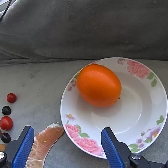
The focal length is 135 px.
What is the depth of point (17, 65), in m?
0.39
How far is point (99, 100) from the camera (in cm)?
20.0
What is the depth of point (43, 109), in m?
0.28
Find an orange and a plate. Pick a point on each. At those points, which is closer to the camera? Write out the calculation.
Orange: pixel (98, 88), depth ≈ 19.4 cm
Plate: pixel (150, 132), depth ≈ 16.3 cm
Comparison: 16.3 < 19.4
Closer to the camera: plate
